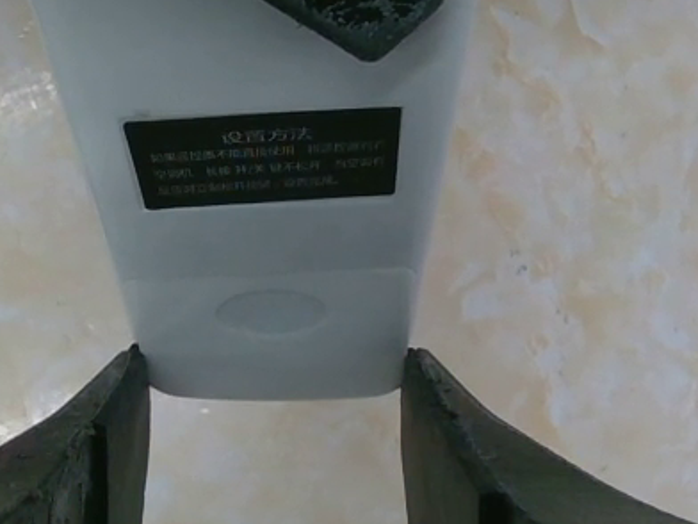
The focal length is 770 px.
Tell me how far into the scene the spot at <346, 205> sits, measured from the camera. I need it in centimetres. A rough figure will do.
approximately 11 cm
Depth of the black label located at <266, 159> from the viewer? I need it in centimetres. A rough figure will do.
approximately 10 cm
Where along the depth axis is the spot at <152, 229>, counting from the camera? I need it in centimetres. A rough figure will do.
approximately 11 cm
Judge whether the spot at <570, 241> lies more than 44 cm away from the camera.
no
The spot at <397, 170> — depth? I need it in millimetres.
approximately 109 mm
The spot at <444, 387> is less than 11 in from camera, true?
yes
